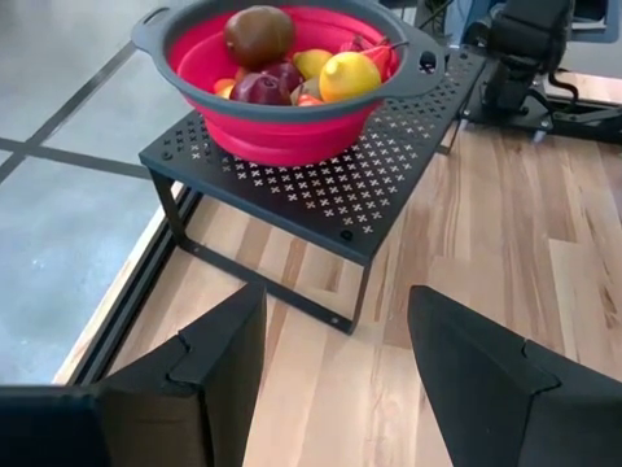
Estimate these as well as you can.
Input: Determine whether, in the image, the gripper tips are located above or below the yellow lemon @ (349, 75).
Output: below
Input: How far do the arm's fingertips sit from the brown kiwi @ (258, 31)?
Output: 30.9 centimetres
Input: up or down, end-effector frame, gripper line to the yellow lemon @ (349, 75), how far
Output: up: 6.2 centimetres
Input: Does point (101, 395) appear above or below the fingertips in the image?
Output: below
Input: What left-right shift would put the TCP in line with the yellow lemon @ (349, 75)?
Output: right: 2.1 centimetres
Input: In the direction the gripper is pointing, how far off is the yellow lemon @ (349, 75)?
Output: 21.2 centimetres
